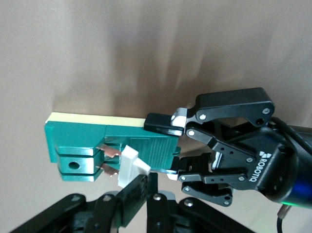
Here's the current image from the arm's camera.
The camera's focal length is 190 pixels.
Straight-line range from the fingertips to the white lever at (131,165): 26 mm.
